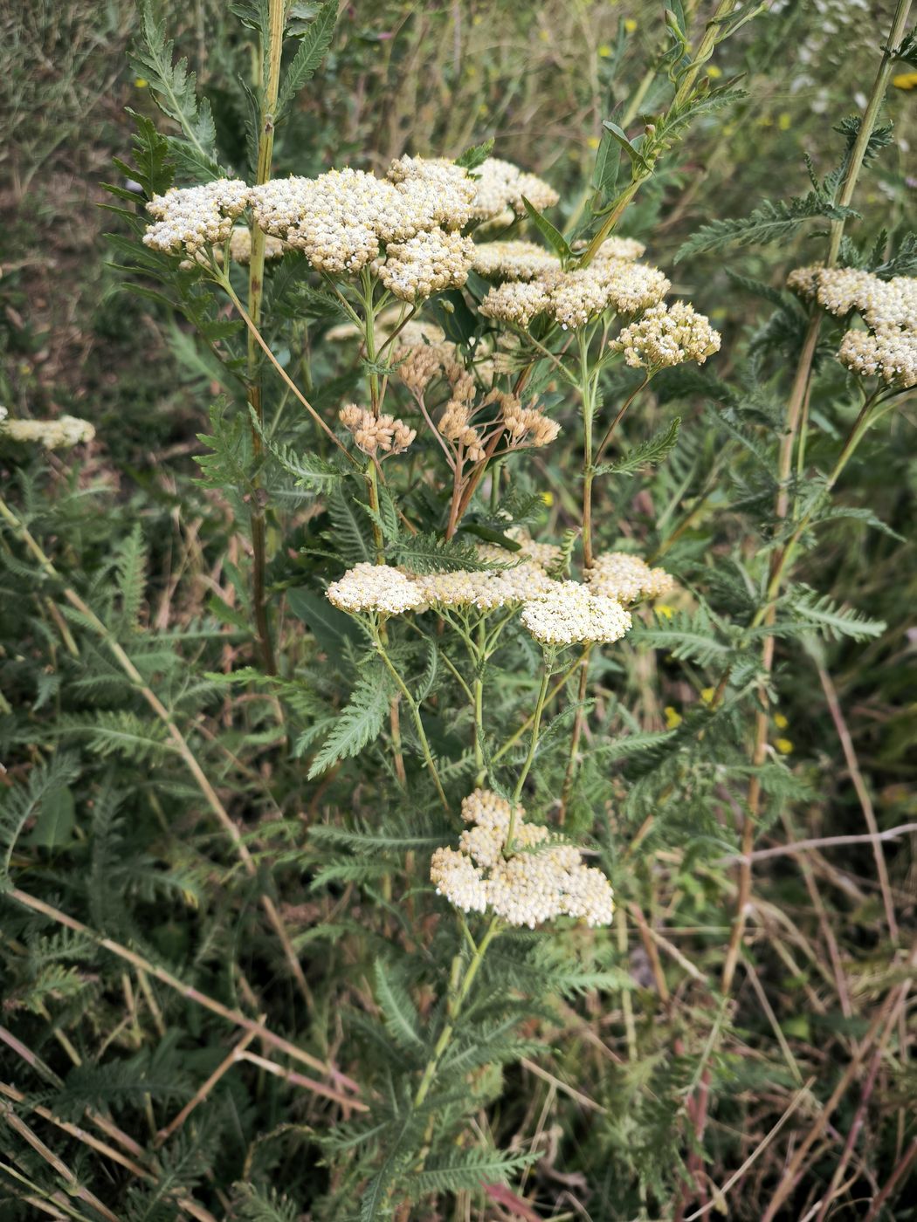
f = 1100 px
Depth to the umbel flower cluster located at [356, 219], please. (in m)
0.25 meters.

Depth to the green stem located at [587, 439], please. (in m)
0.27 meters.

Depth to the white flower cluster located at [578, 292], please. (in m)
0.26 meters.

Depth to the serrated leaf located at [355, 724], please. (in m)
0.25 meters.

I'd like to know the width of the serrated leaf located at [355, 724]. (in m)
0.01 meters.

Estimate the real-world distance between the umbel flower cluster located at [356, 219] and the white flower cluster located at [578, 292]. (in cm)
5 centimeters.

